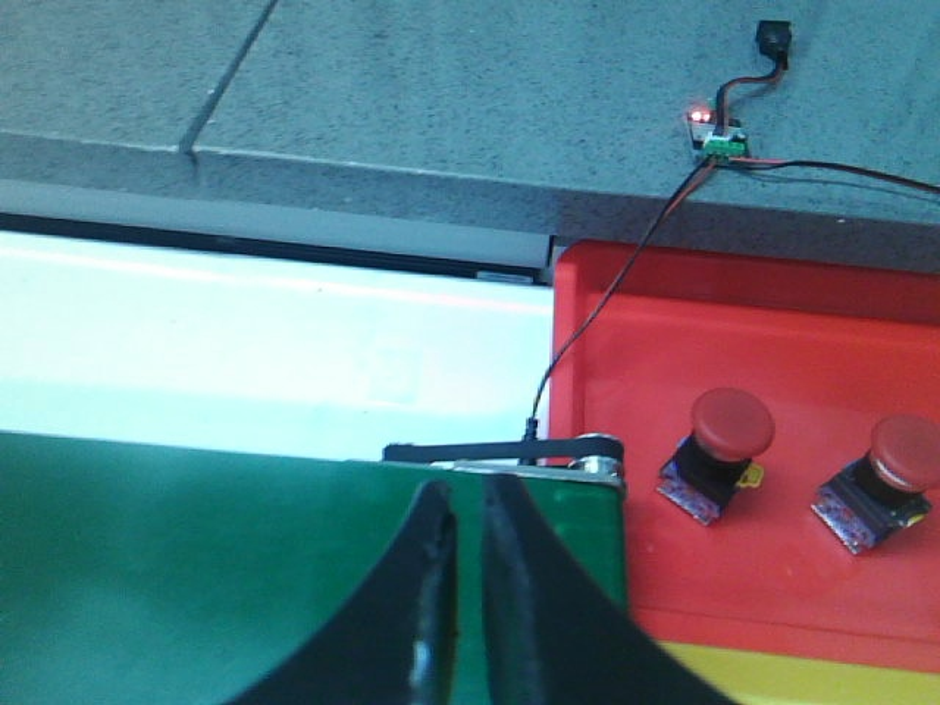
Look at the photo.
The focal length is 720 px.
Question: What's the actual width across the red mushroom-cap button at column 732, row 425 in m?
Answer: 0.037 m

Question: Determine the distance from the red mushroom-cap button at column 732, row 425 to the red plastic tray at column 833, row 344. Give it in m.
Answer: 0.175 m

